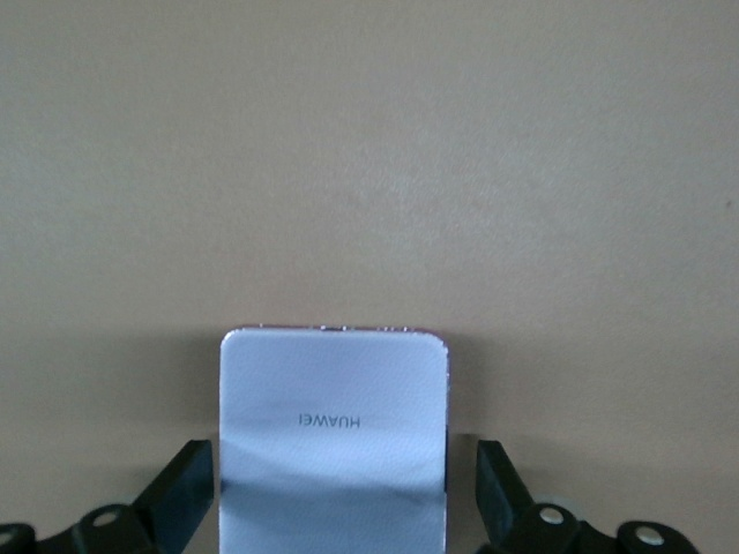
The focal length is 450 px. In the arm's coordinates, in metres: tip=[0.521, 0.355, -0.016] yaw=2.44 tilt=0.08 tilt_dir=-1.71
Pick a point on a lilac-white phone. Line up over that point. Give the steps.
Lilac-white phone: pixel (333, 440)
Where the gripper would land: (345, 451)
Error right in the image ~ 0.000 m
Error up in the image ~ 0.013 m
Image right, in the arm's axes = (cos(yaw), sin(yaw)) = (cos(2.44), sin(2.44)) = (-0.764, 0.645)
Image up, in the arm's axes = (-sin(yaw), cos(yaw)) = (-0.645, -0.764)
Move = error right * image right + error up * image up = 0.000 * (-0.764, 0.645) + 0.013 * (-0.645, -0.764) = (-0.008, -0.010) m
New position = tip + move = (0.521, 0.355) + (-0.008, -0.010) = (0.513, 0.345) m
Length of the move = sqrt((-0.008)**2 + (-0.010)**2) = 0.013 m
Lined up before moving (within 0.02 m)? 0.013 < 0.02, so yes
